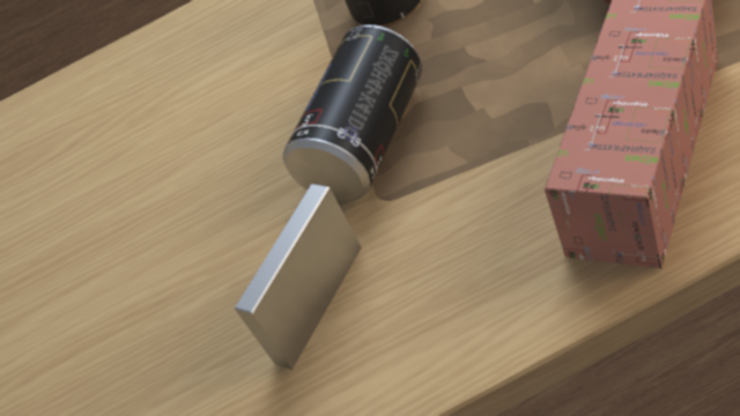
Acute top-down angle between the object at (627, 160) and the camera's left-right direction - 68 degrees
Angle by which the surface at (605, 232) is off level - 90 degrees
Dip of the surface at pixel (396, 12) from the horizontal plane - 90 degrees
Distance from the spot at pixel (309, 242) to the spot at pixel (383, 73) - 6.0 inches
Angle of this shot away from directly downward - 45 degrees
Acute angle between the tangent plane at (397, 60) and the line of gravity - 33 degrees
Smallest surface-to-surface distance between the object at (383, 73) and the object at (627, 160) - 5.6 inches
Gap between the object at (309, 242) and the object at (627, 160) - 5.6 inches
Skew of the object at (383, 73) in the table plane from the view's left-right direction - 68 degrees
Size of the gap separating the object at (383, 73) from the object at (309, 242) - 1.3 inches
